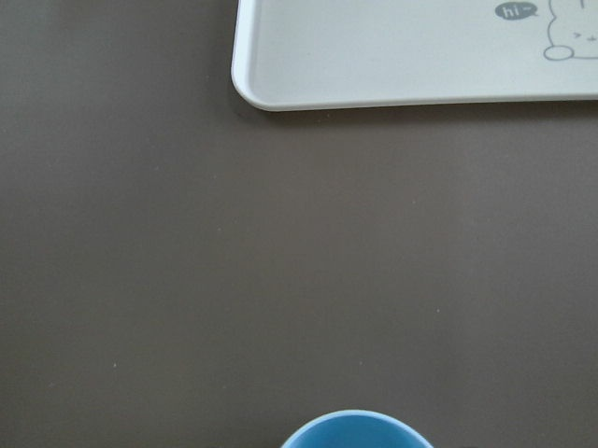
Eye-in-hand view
what is distance of the point at 128,355 to the camera
A: 0.278 m
B: 0.073 m
C: 0.142 m

A

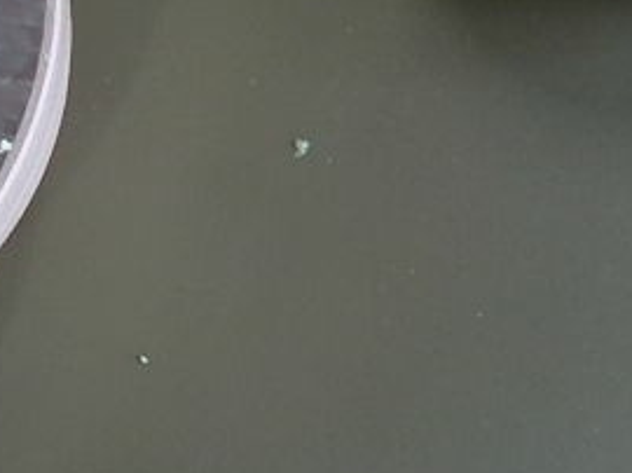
what is distance of the point at 153,336 to the camera
A: 0.203 m
B: 0.553 m
C: 0.335 m
D: 0.912 m

C

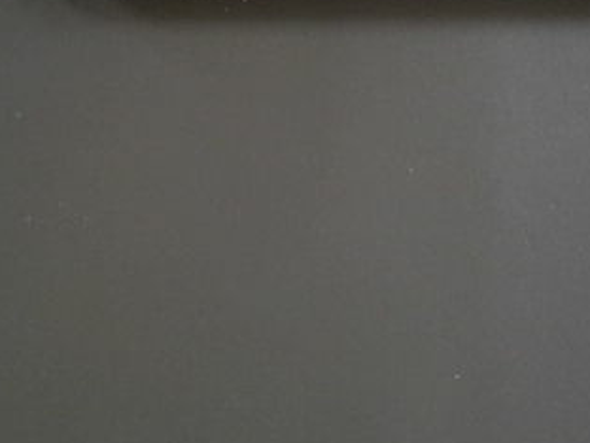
what is distance of the point at 485,135 to the camera
A: 1.266 m
B: 0.487 m
C: 0.785 m
D: 0.302 m

D

